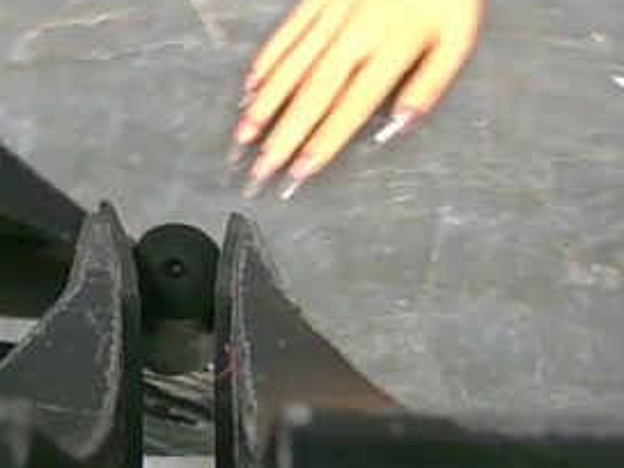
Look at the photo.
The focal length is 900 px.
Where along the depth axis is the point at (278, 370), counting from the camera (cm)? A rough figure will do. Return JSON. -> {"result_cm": 9}
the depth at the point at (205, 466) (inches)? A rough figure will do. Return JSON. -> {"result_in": 17}
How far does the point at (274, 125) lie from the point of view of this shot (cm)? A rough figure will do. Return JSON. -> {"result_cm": 46}
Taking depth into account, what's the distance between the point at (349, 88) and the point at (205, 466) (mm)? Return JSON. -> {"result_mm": 191}
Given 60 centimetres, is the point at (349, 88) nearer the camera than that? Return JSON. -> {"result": true}
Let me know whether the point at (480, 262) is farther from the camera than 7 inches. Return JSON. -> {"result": true}
